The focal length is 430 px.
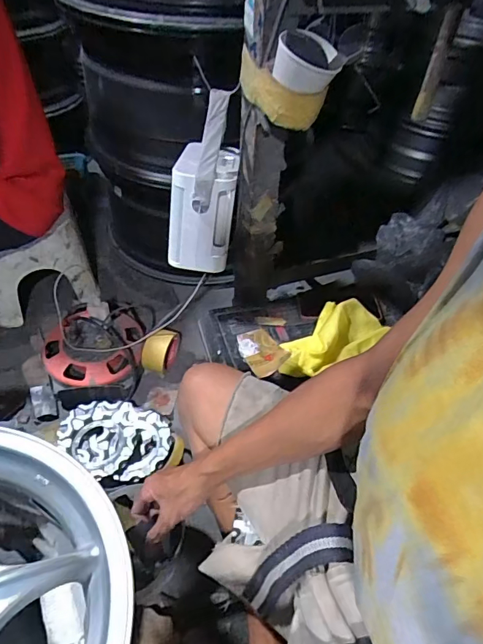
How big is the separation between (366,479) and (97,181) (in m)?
1.229

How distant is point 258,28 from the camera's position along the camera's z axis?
0.555 meters

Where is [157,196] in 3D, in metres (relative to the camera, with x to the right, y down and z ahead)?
(-0.187, -0.281, 0.960)

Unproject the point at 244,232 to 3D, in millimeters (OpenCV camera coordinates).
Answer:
(6, -156, 744)

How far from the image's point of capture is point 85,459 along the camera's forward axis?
78.0cm

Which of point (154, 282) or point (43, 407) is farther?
point (154, 282)

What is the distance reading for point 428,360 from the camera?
293 millimetres

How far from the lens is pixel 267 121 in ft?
1.943

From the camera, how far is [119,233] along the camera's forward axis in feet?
3.691

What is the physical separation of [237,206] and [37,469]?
0.487 metres

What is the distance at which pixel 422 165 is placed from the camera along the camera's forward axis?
124.1 centimetres

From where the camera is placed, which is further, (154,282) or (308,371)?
(154,282)

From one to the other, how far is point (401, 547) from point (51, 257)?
0.891 meters

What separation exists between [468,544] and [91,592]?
0.362 metres

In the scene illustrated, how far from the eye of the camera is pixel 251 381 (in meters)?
0.623

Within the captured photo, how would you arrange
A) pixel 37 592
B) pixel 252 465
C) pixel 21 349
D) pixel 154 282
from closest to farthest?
pixel 37 592, pixel 252 465, pixel 21 349, pixel 154 282

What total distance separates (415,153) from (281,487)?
1.073m

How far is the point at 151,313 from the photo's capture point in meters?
1.078

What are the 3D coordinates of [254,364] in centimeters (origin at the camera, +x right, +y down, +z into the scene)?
(2.1, 7.2, 73.3)

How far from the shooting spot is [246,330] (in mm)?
789

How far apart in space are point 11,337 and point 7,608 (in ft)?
2.309

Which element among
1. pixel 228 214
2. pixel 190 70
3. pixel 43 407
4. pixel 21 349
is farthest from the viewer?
pixel 21 349

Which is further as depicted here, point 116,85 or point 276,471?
point 116,85
